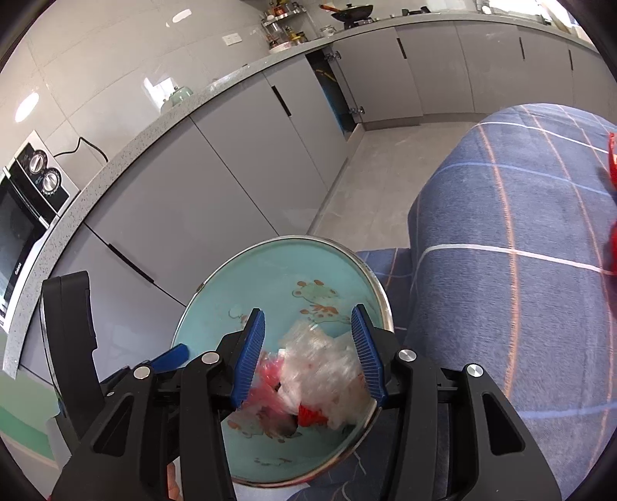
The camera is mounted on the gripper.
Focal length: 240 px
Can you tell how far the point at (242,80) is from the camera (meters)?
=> About 0.633 m
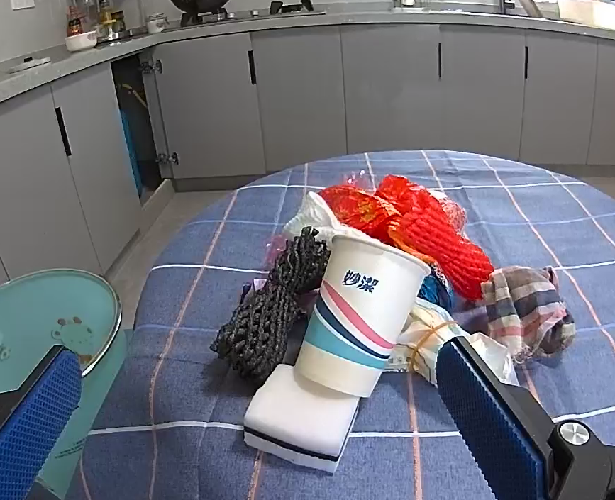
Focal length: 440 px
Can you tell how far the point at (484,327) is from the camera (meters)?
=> About 0.331 m
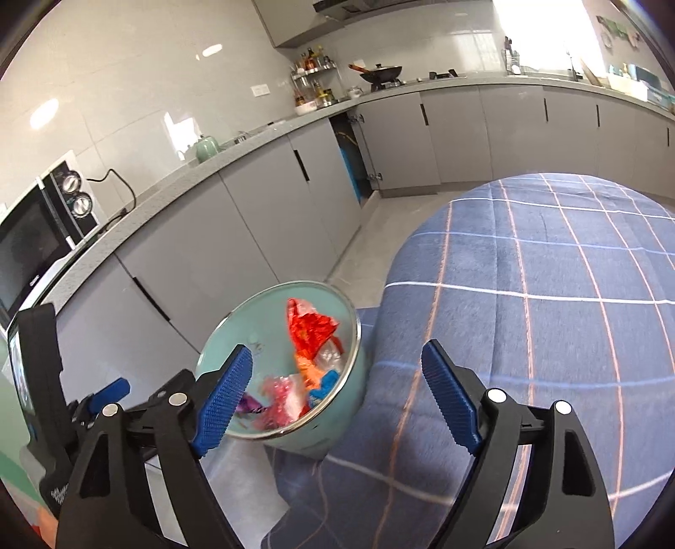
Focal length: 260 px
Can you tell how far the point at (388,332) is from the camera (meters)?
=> About 0.220 m
